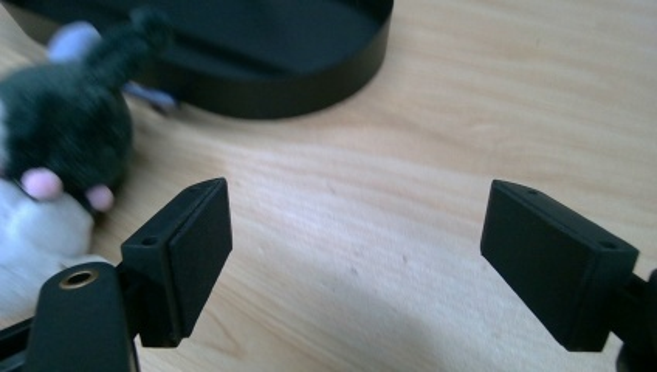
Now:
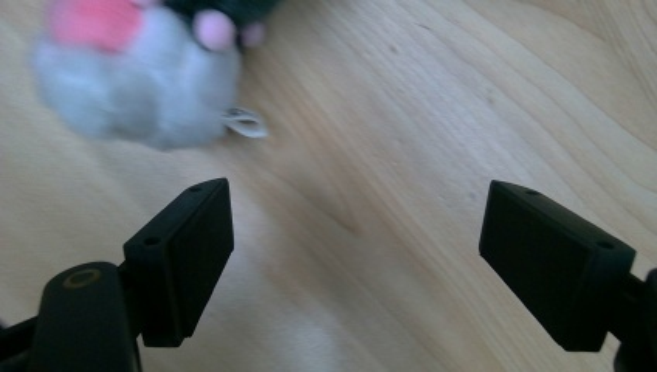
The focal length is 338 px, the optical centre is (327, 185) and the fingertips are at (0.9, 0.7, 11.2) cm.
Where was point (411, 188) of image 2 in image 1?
[286, 285]
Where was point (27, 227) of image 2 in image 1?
out of view
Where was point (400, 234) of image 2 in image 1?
[291, 340]
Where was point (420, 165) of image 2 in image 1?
[288, 260]
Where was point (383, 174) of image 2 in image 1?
[253, 281]
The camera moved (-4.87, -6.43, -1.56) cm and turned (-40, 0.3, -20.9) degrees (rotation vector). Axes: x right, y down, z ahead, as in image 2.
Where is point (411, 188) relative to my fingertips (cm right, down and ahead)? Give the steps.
Same point in image 1: (286, 285)
Lens distortion: small
With the camera's turn undone = (286, 285) rotated by (40, -0.3, 20.9) degrees = (293, 19)
Disparity in y = 19 - 188 = -169 px
Pixels from centre = 19 - 185 = -166 px
Depth = (focal length * move down - pixels from centre * move ahead) / disparity = (338 * (-6.43) - (-166) * (-1.56)) / (-169) = (-2173.34 - 258.96) / (-169) = -2432.3 / (-169) = 14.4 cm
Right of the camera = (x - centre x) * depth / focal length = (411 - 327) * 14.4 / 338 = 3.6 cm
Down from the camera = (y - centre y) * depth / focal length = (188 - 185) * 14.4 / 338 = 0.1 cm
From the fingertips = (right, down, depth) - fingertips = (3.6, 0.1, 14.4) - (0.9, 0.7, 11.2) = (2.7, -0.6, 3.2) cm
If I closed now, would that point be between the fingertips? no
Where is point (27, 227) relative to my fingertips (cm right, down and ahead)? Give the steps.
Same point in image 1: out of view, so can't triangulate
Estimated depth: about 13.4 cm
Right of the camera: about -12.1 cm
Down from the camera: about 1.7 cm
From the fingertips = (right, down, depth) - fingertips = (-12.1, 1.7, 13.4) - (0.9, 0.7, 11.2) = (-13.0, 1.0, 2.2) cm
If I closed now, would that point be between the fingertips? no
